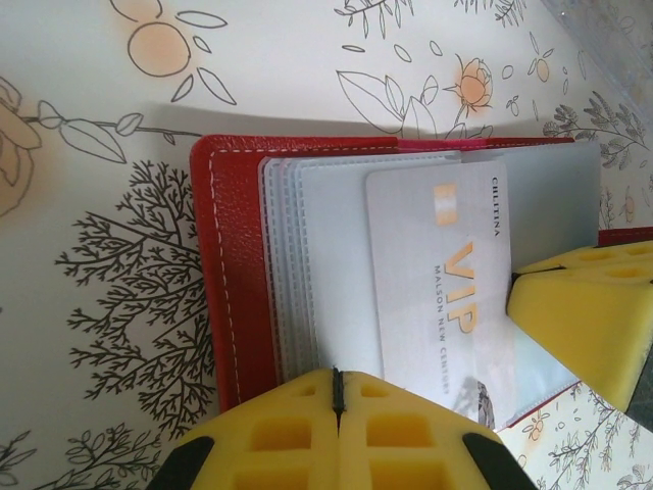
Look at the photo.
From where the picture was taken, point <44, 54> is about 7 cm away.
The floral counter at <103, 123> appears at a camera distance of 8 cm.
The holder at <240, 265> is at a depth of 9 cm.
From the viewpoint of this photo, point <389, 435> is 7 cm away.
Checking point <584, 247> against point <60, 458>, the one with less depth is point <60, 458>.
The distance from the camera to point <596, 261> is 13 cm.
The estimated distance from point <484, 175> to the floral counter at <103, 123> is 10 cm.
